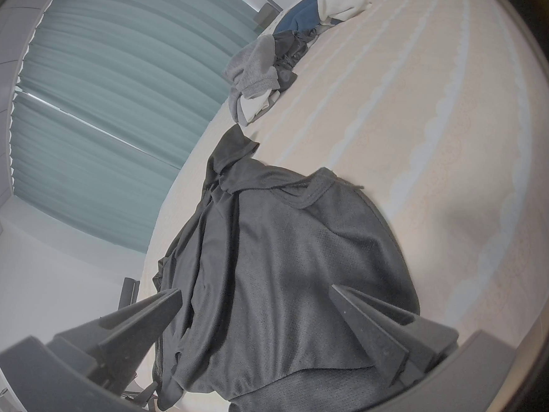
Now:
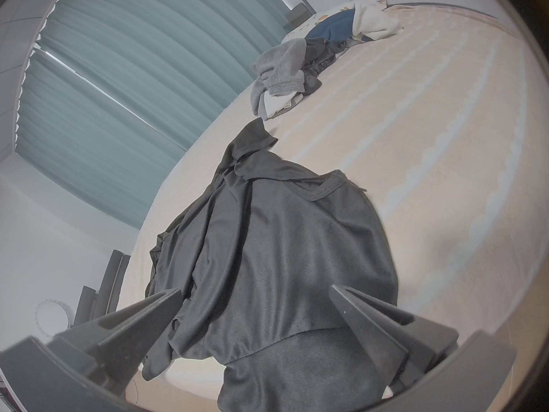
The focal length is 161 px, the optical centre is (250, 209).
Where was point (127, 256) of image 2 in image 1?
[138, 282]
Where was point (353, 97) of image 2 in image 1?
[331, 81]
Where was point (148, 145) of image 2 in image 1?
[142, 170]
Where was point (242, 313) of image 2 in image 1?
[241, 344]
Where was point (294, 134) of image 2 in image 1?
[275, 135]
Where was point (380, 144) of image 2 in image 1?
[371, 127]
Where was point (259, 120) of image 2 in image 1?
[236, 127]
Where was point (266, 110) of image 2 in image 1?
[245, 115]
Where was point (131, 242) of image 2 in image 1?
[139, 268]
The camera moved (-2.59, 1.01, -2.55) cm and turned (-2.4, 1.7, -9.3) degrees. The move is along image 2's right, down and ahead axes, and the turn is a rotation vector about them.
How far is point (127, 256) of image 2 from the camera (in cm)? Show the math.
In image 1: (138, 282)
Lens distortion: too large to triangulate
Depth ≈ 197.3 cm
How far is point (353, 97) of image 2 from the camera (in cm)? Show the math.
In image 1: (331, 81)
Lens distortion: too large to triangulate
Depth ≈ 20.9 cm
